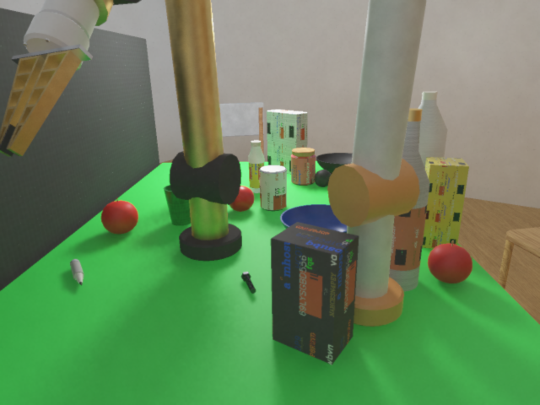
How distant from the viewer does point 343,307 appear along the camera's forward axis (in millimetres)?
508

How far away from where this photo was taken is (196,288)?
0.691m

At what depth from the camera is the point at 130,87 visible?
1337 mm

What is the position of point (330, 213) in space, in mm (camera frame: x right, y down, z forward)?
(146, 26, 952)

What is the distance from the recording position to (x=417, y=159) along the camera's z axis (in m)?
0.617

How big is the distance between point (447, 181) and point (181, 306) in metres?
0.554

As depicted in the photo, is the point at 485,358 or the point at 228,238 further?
the point at 228,238

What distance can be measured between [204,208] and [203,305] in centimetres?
21.0

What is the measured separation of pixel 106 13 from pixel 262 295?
475 mm

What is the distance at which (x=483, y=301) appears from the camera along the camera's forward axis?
2.096 ft

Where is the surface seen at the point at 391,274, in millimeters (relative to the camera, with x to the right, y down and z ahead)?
(207, 122, 667)

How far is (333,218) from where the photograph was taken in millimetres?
943

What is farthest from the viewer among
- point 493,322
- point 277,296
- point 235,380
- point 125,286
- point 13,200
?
point 13,200

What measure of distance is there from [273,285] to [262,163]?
0.709 metres

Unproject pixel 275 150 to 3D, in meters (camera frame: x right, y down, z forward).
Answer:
(0.020, -0.192, 1.454)

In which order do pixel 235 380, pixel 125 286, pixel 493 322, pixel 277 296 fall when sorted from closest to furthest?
1. pixel 235 380
2. pixel 277 296
3. pixel 493 322
4. pixel 125 286

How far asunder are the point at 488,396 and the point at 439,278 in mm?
248

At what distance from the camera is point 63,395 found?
0.469 m

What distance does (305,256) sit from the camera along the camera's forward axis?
1.584ft

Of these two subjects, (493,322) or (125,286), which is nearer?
(493,322)

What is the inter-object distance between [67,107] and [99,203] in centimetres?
28.2

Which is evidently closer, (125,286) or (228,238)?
(125,286)

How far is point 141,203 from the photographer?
1139 mm
